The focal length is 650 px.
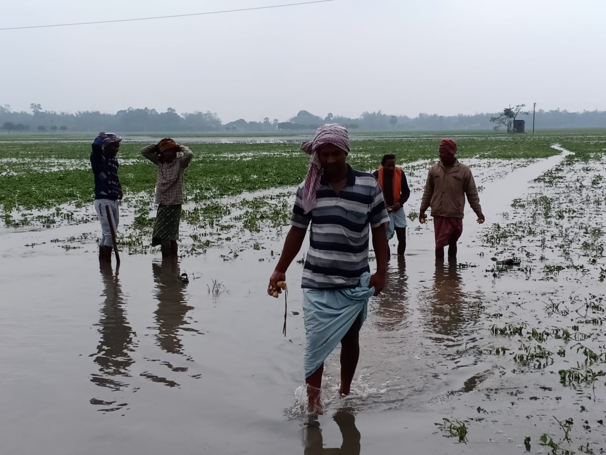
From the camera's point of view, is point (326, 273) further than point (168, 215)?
No

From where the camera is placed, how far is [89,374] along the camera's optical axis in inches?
196

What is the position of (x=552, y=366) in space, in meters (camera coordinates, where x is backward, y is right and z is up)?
(-5.02, 1.91, -1.06)

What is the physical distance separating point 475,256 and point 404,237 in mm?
1062

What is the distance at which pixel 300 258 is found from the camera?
9.47m

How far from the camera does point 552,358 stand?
5.15 m

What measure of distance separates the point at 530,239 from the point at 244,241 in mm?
4706

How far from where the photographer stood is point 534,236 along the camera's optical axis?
11102mm

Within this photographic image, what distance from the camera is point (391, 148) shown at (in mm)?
51594

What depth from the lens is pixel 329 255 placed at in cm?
400

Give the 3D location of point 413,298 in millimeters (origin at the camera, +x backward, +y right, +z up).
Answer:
(-7188, 1209, -782)

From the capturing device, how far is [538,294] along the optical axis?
7250 mm

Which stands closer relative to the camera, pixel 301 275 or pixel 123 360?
pixel 123 360

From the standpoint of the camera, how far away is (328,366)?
514cm

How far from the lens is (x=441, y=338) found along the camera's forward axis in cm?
577

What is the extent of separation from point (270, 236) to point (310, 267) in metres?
7.34

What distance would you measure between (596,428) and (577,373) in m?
0.82

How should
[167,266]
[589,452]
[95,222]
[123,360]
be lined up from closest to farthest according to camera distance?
[589,452], [123,360], [167,266], [95,222]

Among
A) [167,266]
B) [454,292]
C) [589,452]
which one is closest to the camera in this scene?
[589,452]

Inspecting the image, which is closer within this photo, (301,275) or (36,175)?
(301,275)

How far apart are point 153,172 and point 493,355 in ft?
74.2

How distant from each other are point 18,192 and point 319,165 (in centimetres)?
1630

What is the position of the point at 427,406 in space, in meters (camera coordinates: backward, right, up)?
(-4.39, 0.84, -1.20)
